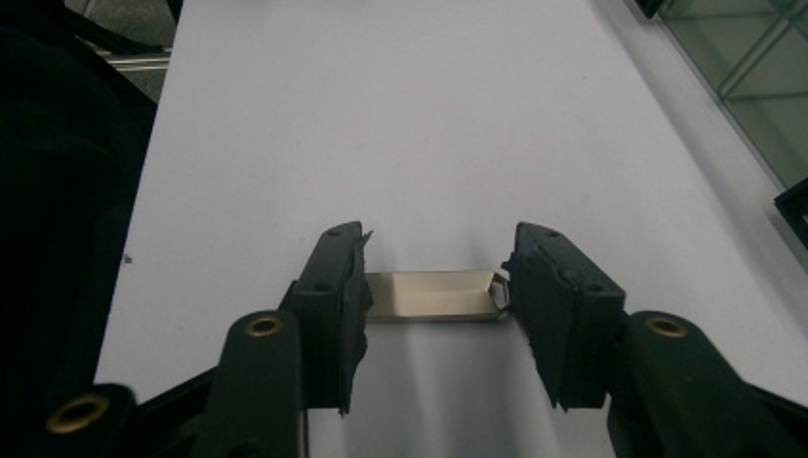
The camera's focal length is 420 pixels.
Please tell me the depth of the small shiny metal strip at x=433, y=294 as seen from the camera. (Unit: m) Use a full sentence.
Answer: The range from the camera to the small shiny metal strip at x=433, y=294 is 0.09m.
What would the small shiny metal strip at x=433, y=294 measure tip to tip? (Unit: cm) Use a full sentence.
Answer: Physically, the small shiny metal strip at x=433, y=294 is about 3cm in length.
